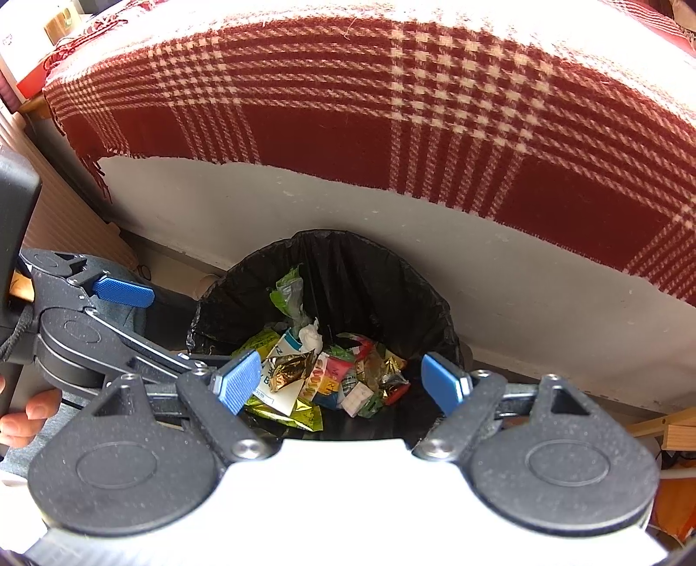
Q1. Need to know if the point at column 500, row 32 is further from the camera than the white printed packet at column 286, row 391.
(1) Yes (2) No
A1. 2

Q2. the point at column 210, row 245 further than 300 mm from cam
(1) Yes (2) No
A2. 1

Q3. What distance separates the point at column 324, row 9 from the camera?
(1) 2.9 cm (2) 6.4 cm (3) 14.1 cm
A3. 3

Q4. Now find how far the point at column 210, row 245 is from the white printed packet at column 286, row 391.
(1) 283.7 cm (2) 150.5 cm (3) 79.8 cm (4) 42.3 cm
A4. 4

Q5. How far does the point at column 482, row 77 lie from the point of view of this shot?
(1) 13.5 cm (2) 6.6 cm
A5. 1

